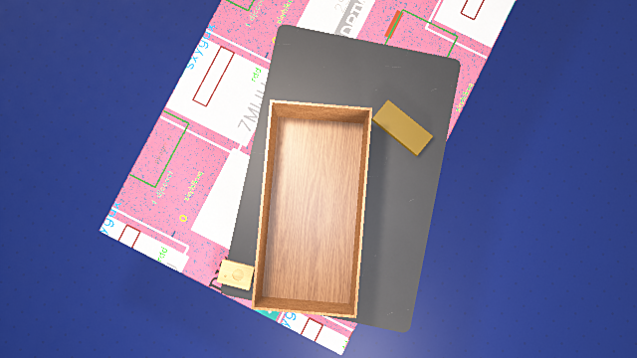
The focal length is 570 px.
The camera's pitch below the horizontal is 86°.
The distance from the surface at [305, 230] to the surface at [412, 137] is 267 mm.
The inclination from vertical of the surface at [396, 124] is 90°.
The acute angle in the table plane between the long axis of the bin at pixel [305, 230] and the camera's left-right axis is 85°.
